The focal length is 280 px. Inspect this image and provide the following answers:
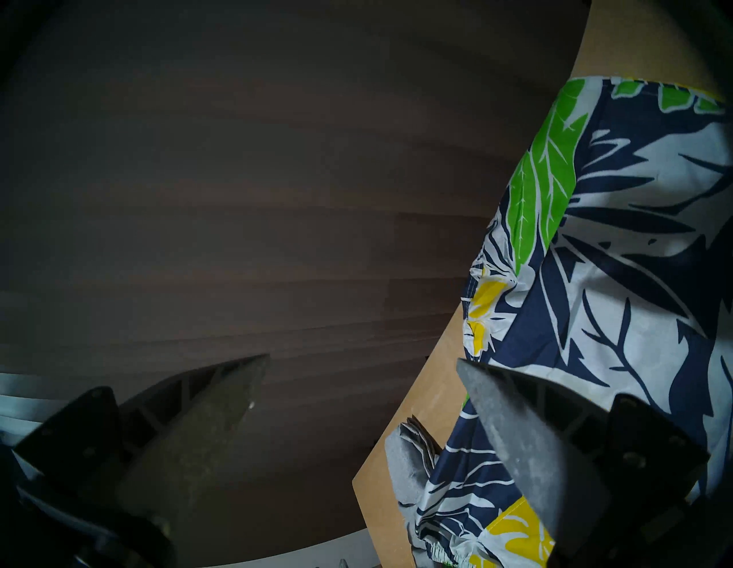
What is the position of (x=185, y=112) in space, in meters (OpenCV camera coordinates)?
(-0.357, -0.343, 0.497)

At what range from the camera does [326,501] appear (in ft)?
6.366

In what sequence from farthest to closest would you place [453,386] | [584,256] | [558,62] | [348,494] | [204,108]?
1. [348,494]
2. [558,62]
3. [204,108]
4. [453,386]
5. [584,256]

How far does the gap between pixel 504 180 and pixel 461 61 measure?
1.440ft

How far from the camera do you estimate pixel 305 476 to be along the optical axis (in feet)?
6.702

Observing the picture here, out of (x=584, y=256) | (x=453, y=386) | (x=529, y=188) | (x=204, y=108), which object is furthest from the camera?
(x=204, y=108)

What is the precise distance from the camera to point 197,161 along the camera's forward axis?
0.573 m

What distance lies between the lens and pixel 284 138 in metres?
0.607

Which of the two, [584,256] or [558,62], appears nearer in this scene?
[584,256]

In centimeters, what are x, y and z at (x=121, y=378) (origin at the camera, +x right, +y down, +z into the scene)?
(-88.5, 35.3, 88.2)

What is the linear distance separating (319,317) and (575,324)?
934mm

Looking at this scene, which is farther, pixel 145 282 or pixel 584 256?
pixel 145 282

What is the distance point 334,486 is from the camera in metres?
2.046

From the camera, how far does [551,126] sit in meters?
0.191

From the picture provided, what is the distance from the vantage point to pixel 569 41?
62.5 cm

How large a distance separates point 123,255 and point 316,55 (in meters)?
0.664

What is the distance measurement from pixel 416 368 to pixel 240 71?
4.961ft

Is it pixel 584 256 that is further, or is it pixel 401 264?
pixel 401 264

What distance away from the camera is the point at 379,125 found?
0.657 m

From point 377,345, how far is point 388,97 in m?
0.983

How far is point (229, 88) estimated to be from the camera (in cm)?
49.7

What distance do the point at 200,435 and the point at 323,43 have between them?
67.5cm

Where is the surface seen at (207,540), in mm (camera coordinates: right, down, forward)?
(-1043, 1743, 1473)
